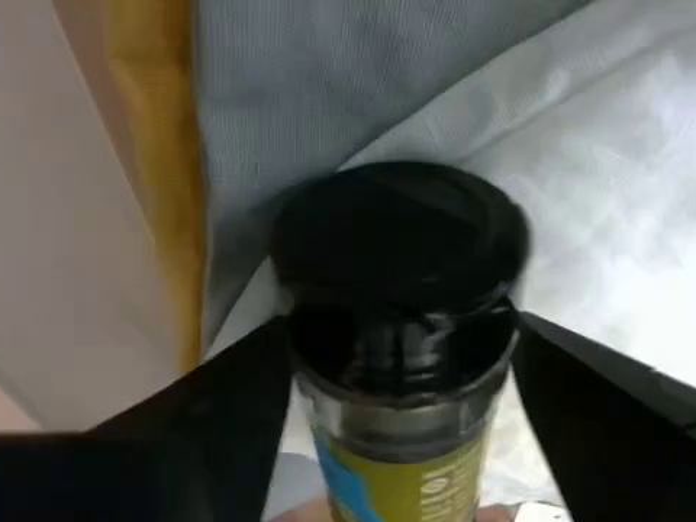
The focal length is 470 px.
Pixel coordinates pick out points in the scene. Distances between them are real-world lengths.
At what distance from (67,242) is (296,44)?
0.262 ft

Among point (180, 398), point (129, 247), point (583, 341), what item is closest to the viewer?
point (180, 398)

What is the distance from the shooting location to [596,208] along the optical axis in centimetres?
10.3

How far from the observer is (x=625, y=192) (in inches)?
3.95

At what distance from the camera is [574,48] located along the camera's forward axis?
8.2cm

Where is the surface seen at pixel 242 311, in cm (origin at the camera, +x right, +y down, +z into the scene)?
(-2.5, 1.2, 11.5)

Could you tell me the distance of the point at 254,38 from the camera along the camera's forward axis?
7.7 centimetres

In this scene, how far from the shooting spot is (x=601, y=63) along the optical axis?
8.2 cm

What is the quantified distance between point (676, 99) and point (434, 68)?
45mm

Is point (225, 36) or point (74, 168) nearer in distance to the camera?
point (225, 36)

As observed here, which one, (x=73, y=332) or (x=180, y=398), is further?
(x=73, y=332)

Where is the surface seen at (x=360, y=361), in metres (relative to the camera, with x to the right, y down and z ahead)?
(0.002, 0.017, 0.079)

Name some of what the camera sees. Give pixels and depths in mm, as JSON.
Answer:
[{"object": "black-capped jar", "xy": [399, 322], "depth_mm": 74}]

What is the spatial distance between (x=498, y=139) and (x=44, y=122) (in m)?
0.093

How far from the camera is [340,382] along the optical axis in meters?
0.083

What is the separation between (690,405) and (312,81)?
0.077 meters

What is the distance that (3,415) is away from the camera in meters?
0.165

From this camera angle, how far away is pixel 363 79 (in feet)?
0.279
